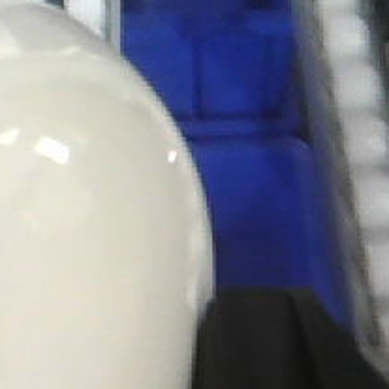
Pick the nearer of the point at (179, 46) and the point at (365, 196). point at (365, 196)
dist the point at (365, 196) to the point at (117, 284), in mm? 369
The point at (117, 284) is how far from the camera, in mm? 96
